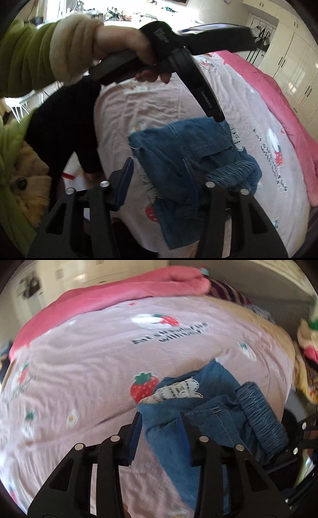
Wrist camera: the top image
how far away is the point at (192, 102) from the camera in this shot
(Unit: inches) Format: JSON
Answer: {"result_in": 12.1}
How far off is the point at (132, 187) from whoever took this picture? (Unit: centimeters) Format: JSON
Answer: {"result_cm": 17.8}
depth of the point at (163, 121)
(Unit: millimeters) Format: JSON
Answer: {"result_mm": 243}
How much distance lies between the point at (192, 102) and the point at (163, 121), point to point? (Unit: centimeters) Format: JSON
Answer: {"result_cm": 11.8}
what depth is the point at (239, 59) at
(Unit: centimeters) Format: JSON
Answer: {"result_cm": 71.1}
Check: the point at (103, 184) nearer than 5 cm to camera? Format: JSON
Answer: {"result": false}
